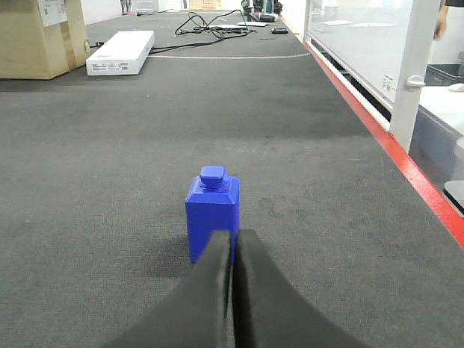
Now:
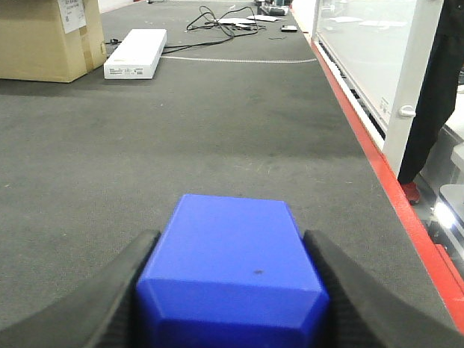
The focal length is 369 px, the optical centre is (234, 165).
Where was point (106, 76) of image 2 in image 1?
[89, 72]
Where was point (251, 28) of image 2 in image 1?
[241, 32]
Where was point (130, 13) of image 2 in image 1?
[118, 23]
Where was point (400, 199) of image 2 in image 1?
[415, 173]
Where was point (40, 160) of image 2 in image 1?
[9, 148]
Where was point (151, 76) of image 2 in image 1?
[137, 72]
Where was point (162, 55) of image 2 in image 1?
[149, 55]
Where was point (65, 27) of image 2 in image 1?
[44, 20]
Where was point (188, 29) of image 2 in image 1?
[177, 33]
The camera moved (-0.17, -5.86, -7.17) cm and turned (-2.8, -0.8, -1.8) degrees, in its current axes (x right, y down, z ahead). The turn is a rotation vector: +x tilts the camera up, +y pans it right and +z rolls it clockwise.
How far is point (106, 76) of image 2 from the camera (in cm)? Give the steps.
Match in image 1: (89, 72)
Lens distortion: small
Corrected for the turn = (89, 72) rotated by (2.8, 0.8, 1.8) degrees = (96, 49)
Disparity in y = 49 - 76 = -27 px
Pixels from centre = 49 - 165 = -116 px
Depth = (focal length × move down - pixels from centre × move ahead) / disparity = (369 × (-5.86) - (-116) × (-7.17)) / (-27) = (-2162.34 - 831.72) / (-27) = -2994.06 / (-27) = 110.9 cm
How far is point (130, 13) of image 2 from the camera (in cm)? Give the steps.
Match in image 1: (118, 23)
Lens distortion: small
Corrected for the turn = (118, 23) rotated by (2.8, 0.8, 1.8) degrees = (126, -1)
Disparity in y = -1 - 13 = -14 px
Pixels from centre = -1 - 165 = -166 px
Depth = (focal length × move down - pixels from centre × move ahead) / disparity = (369 × (-5.86) - (-166) × (-7.17)) / (-14) = (-2162.34 - 1190.22) / (-14) = -3352.56 / (-14) = 239.5 cm
